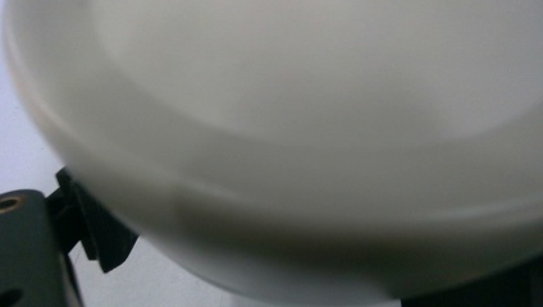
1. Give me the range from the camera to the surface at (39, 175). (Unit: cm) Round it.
19 centimeters.
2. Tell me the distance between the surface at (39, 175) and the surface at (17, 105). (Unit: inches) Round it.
3 inches.
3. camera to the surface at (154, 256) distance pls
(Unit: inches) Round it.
7 inches.
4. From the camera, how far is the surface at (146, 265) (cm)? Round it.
17 centimeters.
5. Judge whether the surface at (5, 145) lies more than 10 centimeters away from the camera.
Yes.
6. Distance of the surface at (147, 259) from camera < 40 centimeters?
Yes.
